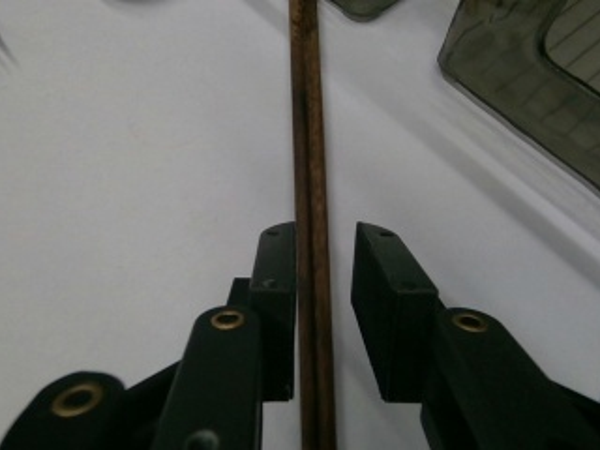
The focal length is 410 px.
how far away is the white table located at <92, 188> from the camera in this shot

15.7 cm.

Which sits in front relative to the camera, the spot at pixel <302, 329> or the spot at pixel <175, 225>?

The spot at pixel <302, 329>.

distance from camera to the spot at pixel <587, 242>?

14.5 cm.

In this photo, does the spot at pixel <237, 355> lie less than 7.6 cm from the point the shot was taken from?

Yes.

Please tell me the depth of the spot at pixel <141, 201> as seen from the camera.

15.5 cm.

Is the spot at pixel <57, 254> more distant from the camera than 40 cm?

No.

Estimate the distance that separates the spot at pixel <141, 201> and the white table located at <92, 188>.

2.2 cm.

